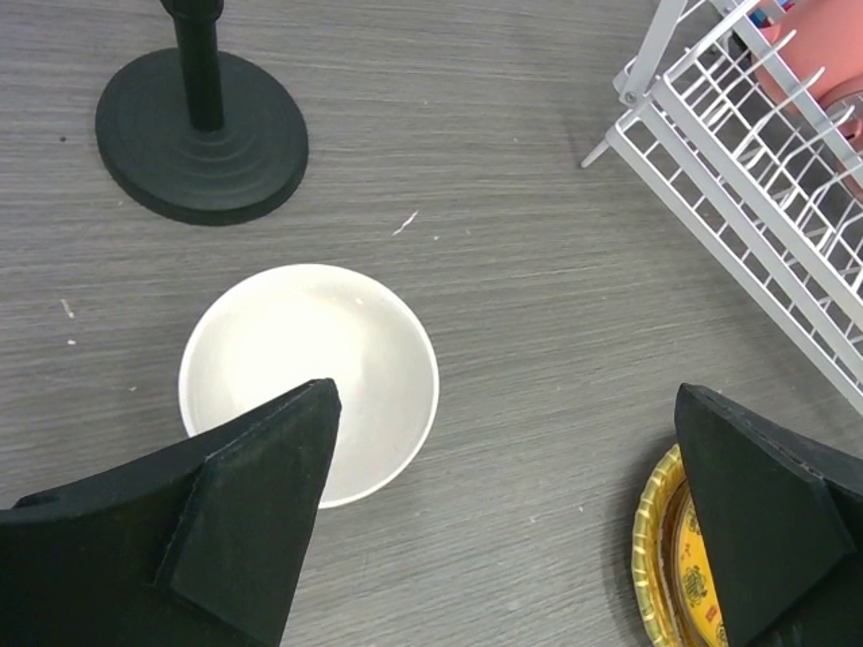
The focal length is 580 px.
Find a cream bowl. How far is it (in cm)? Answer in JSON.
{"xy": [336, 344], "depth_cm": 32.5}
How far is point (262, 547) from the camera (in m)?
0.105
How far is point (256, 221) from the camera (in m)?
0.340
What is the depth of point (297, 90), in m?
0.372
